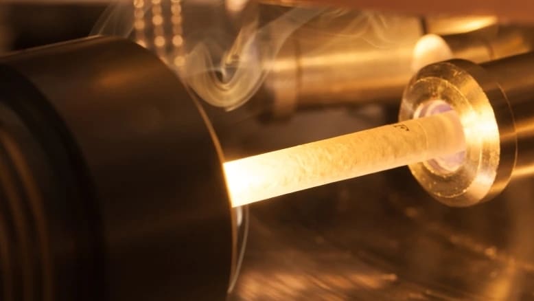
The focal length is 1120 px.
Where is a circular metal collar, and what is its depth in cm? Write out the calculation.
Pixel: (476, 126)
Edge pixels: (451, 61), (481, 200)
Size in pixels = √((481 - 451)² + (200 - 61)²) = 142 px
True size ≈ 2.7 cm
Depth = focal length · true size / size in pixels = 1120 · 2.7 / 142 = 21.3 cm
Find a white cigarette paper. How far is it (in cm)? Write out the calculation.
Pixel: (343, 157)
Edge pixels: (228, 185), (460, 130)
Size in pixels = √((460 - 228)² + (185 - 130)²) = 238 px
True size ≈ 4.1 cm
Depth = focal length · true size / size in pixels = 1120 · 4.1 / 238 = 19.3 cm
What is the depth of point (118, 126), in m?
0.166
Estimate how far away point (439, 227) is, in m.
0.269
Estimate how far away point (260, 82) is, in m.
0.269
